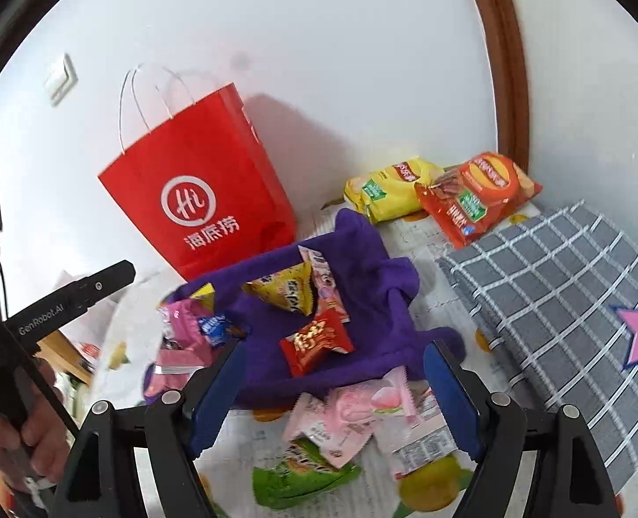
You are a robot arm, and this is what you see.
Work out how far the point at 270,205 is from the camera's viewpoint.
Approx. 0.385 meters
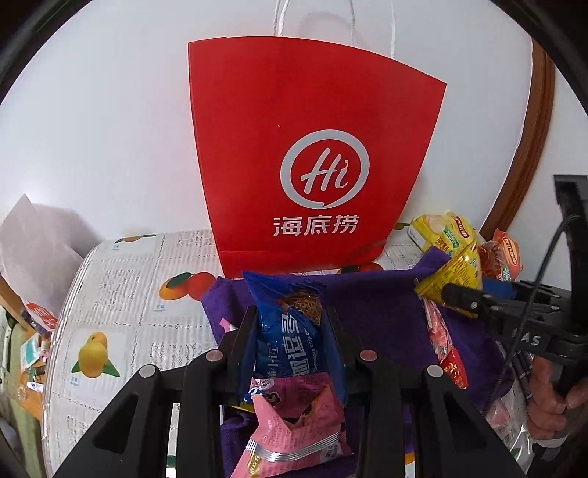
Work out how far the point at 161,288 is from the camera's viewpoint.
Approx. 0.270 meters
